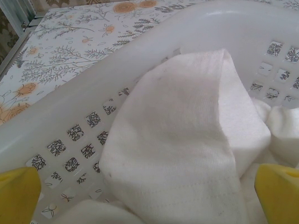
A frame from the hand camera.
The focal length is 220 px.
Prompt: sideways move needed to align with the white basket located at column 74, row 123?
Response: 3.4 centimeters to the left

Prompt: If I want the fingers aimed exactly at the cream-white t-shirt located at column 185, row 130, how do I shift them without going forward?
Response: 1.7 centimeters to the right, then 1.7 centimeters up

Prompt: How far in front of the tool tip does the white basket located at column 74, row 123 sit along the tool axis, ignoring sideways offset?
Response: About 1.6 centimeters

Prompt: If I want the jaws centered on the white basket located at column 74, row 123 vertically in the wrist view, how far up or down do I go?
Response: 1.6 centimeters up

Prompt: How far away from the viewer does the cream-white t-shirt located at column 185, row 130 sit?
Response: About 9.5 centimeters

